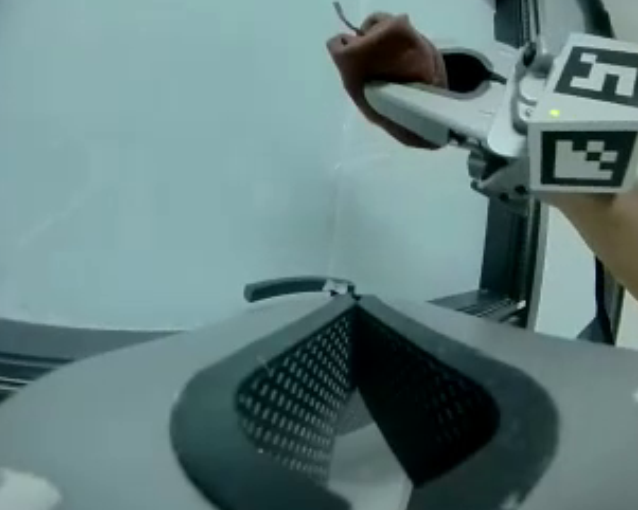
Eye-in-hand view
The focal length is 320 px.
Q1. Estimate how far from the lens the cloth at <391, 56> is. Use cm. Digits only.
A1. 18.6

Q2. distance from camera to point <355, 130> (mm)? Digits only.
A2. 387

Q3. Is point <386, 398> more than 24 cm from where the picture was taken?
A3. No

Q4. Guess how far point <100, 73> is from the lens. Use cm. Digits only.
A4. 22.4

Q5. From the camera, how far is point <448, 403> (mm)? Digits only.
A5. 77

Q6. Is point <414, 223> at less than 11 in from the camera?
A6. No

